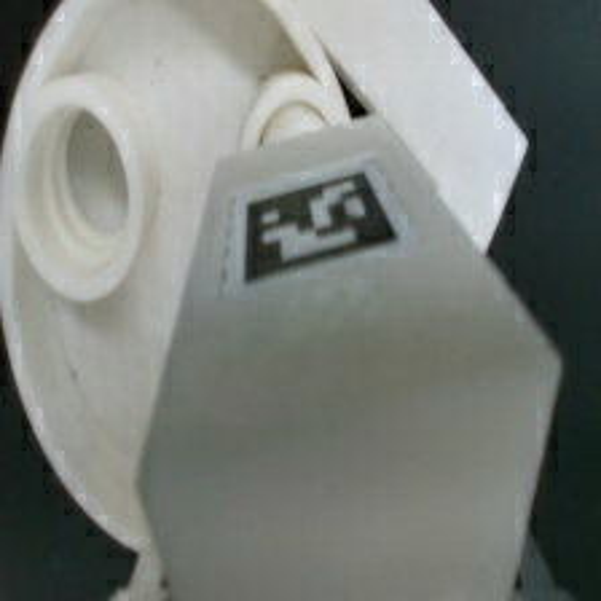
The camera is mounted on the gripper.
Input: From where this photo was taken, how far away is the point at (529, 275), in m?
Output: 0.167 m, roughly.
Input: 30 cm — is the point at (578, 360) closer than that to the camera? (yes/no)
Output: Yes.
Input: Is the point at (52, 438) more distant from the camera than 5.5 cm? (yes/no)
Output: Yes.
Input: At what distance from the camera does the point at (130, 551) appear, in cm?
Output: It's roughly 16.4 cm from the lens.
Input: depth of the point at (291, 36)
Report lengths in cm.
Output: 11.3 cm from the camera.
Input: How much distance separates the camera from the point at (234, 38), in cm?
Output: Depth: 12.8 cm.
